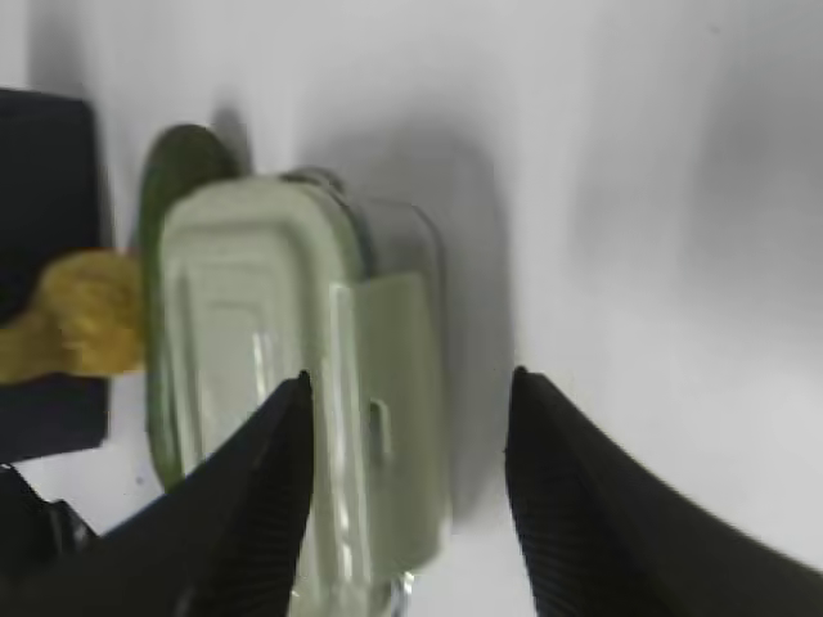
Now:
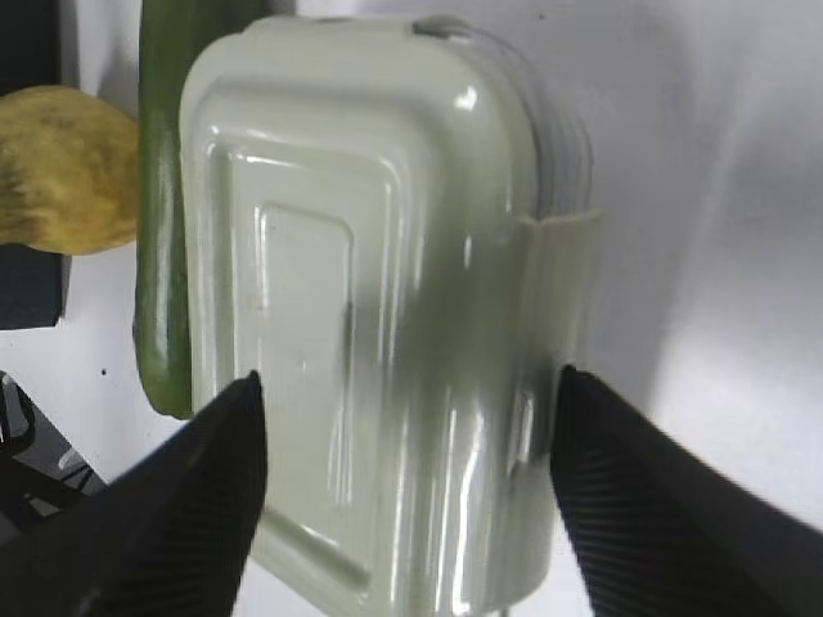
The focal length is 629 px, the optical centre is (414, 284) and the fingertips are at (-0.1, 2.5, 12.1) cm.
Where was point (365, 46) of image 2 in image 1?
[254, 193]
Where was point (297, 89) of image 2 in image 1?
[219, 226]
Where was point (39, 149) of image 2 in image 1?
[75, 296]
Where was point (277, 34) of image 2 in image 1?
[208, 193]
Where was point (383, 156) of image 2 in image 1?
[268, 258]
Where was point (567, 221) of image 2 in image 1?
[384, 282]
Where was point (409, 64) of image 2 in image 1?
[276, 200]
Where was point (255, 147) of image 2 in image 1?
[200, 269]
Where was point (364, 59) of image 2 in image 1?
[253, 201]
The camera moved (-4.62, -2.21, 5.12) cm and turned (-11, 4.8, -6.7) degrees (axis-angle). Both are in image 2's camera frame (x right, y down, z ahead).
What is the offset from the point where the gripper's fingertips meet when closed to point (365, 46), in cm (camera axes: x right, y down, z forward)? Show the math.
Match in image 1: (254, 193)
Lens distortion: small
With the camera's turn undone = (254, 193) rotated by (11, -4.8, 6.7) degrees = (207, 37)
Disparity in x = 207 - 365 = -158 px
Pixels from centre = 207 - 414 = -207 px
Depth = (focal length * move right - pixels from centre * move ahead) / disparity = (629 * (-4.62) - (-207) * 5.12) / (-158) = (-2905.98 - (-1059.84)) / (-158) = -1846.14 / (-158) = 11.7 cm
Right of the camera = (x - centre x) * depth / focal length = (365 - 414) * 11.7 / 629 = -0.9 cm
Down from the camera = (y - centre y) * depth / focal length = (46 - 284) * 11.7 / 629 = -4.4 cm
Offset = (right, down, depth) - fingertips = (-0.9, -4.4, 11.7) - (-0.1, 2.5, 12.1) = (-0.8, -6.9, -0.4) cm
Between the fingers? no
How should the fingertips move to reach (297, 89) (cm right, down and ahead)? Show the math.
Match in image 1: (219, 226)
Lens distortion: small
With the camera's turn undone = (219, 226) rotated by (11, -4.8, 6.7) degrees = (166, 69)
Disparity in x = 166 - 297 = -131 px
Pixels from centre = 166 - 414 = -248 px
Depth = (focal length * move right - pixels from centre * move ahead) / disparity = (629 * (-4.62) - (-248) * 5.12) / (-131) = (-2905.98 - (-1269.76)) / (-131) = -1636.22 / (-131) = 12.5 cm
Right of the camera = (x - centre x) * depth / focal length = (297 - 414) * 12.5 / 629 = -2.3 cm
Down from the camera = (y - centre y) * depth / focal length = (89 - 284) * 12.5 / 629 = -3.9 cm
Offset = (right, down, depth) - fingertips = (-2.3, -3.9, 12.5) - (-0.1, 2.5, 12.1) = (-2.2, -6.4, 0.4) cm
Between the fingers? no
